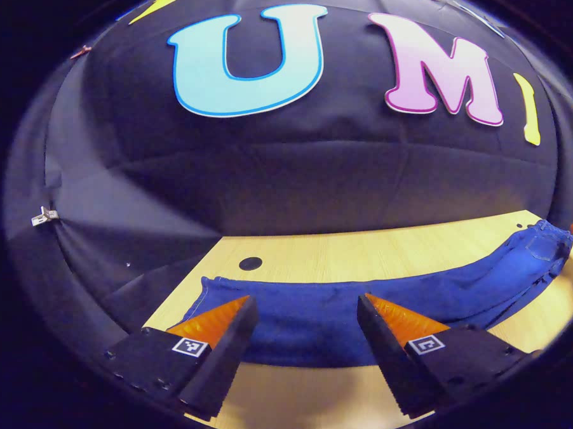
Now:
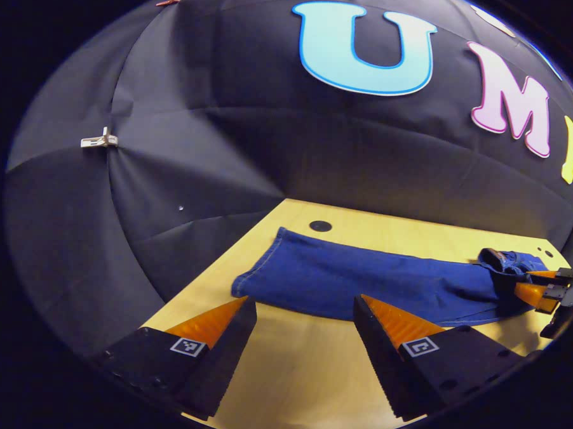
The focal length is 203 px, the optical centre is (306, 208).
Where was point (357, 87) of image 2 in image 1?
[237, 110]
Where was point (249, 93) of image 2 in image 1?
[148, 143]
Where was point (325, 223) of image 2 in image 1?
[256, 259]
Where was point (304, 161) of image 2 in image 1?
[219, 199]
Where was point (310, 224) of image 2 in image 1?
[240, 264]
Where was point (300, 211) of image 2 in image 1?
[233, 249]
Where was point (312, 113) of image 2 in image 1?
[207, 150]
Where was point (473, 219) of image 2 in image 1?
[429, 216]
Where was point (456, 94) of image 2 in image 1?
[362, 81]
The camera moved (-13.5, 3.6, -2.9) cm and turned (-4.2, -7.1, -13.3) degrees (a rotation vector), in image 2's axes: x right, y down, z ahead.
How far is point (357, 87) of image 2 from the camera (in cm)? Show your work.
Same point in image 1: (237, 110)
Lens distortion: too large to triangulate
Depth by eye ≈ 33.6 cm
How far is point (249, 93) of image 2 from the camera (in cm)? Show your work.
Same point in image 1: (148, 143)
Lens distortion: too large to triangulate
Depth by eye ≈ 39.5 cm
